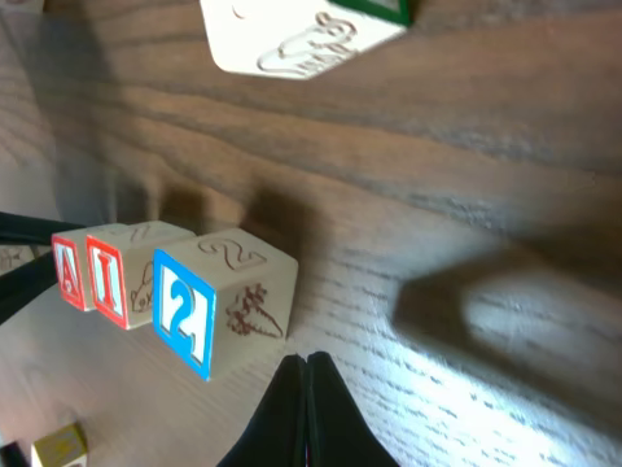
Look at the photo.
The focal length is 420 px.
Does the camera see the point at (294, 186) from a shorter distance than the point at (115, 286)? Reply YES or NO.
YES
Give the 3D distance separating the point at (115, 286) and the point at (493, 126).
12.3 cm
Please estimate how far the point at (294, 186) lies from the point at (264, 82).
3.0 cm
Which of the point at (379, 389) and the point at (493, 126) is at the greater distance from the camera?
the point at (379, 389)
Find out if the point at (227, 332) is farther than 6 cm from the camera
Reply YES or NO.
YES
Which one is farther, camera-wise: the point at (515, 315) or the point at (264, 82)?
the point at (264, 82)
